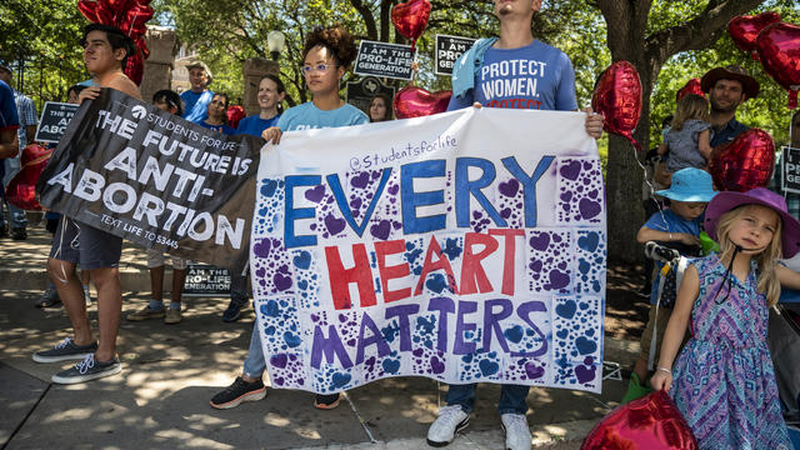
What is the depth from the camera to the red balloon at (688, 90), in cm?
538.3
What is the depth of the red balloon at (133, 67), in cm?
404.7
